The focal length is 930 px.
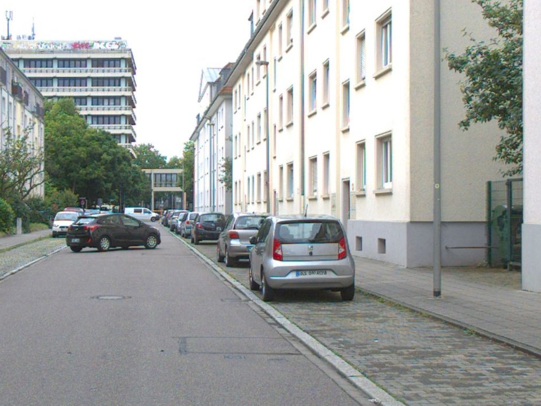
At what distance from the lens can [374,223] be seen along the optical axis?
26192mm

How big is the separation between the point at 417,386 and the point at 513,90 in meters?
12.3

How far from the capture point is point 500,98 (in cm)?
1981

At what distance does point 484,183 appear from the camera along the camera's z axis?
23.3 metres

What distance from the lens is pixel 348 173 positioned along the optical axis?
30.5m

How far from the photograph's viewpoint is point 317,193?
34936mm

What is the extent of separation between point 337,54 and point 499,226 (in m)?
11.1

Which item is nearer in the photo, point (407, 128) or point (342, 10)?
point (407, 128)

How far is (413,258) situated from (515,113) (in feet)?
17.7

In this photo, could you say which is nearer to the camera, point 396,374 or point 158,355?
point 396,374

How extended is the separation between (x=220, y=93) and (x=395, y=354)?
64614 mm

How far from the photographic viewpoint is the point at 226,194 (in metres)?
74.7

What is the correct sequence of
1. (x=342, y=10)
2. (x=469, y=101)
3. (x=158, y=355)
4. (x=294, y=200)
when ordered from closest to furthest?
(x=158, y=355) < (x=469, y=101) < (x=342, y=10) < (x=294, y=200)

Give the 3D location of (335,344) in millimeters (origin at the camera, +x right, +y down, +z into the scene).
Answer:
(759, 1592, 11162)

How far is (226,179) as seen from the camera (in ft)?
236

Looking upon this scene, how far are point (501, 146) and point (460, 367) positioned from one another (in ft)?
42.5

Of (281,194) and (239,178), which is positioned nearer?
(281,194)

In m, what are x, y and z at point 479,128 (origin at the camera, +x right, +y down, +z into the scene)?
(5.03, -1.73, 23.29)

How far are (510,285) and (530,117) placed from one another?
3.07 metres

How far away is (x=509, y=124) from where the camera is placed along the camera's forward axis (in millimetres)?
18744

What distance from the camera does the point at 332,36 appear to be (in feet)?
106

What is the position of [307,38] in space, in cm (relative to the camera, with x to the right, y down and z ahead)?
(143, -614, 3696)

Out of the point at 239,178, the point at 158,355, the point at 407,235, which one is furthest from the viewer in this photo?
the point at 239,178
